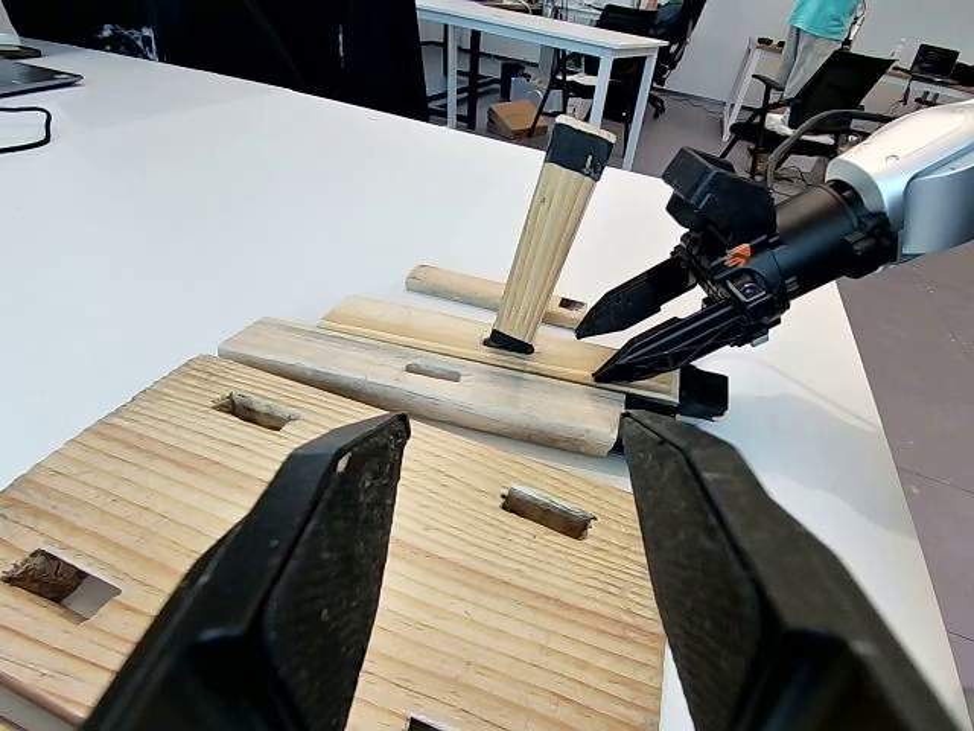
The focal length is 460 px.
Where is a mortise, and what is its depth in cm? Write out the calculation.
Position in the image: (251, 410)
Opposite edges: (221, 399), (288, 421)
Size in the image = sqrt((288 - 221)^2 + (421 - 399)^2) = 71 px
Real size: about 3.3 cm
Distance = focal length * real size / size in the image = 460 * 3.3 / 71 = 21.4 cm
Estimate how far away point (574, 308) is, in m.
0.332
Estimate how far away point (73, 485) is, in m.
0.169
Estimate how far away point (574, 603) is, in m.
0.161
